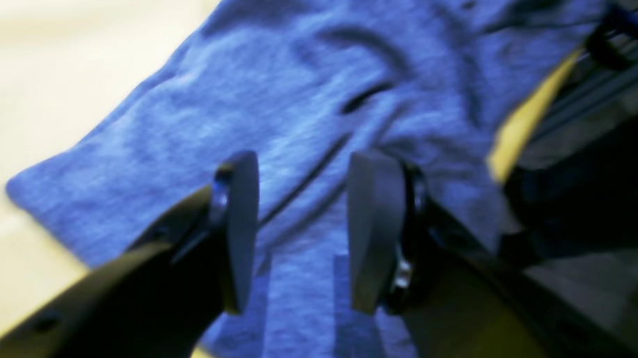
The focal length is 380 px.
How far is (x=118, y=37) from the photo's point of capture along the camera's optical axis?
0.703 feet

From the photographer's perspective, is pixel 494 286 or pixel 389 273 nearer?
pixel 494 286

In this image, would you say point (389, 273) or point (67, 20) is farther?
point (67, 20)

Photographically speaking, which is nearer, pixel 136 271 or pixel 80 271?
pixel 136 271

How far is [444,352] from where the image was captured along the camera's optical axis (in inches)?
3.05

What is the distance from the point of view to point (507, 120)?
0.815 ft

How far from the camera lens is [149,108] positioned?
18.4 centimetres

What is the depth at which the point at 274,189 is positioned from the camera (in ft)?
0.550

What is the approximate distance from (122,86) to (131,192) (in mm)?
74

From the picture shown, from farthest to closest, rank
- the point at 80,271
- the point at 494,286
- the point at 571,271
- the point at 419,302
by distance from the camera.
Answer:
the point at 571,271 > the point at 80,271 > the point at 419,302 > the point at 494,286

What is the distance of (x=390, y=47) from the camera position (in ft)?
0.690

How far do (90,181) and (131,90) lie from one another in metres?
0.065

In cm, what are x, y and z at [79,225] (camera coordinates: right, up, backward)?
(-9.8, -1.9, -15.3)

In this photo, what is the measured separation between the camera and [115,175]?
164 mm

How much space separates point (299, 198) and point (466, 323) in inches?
4.34

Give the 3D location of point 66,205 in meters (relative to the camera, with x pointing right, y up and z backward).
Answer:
(-0.104, -0.011, -0.154)

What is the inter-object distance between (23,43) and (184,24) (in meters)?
0.083

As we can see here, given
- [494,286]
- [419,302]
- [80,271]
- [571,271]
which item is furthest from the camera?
[571,271]

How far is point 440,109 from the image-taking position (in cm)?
20.4

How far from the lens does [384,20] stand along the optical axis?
0.213 meters

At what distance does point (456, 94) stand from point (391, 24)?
2.08 inches

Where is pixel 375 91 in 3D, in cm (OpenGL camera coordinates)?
(3.0, 4.7, -20.7)

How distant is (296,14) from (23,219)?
0.552ft
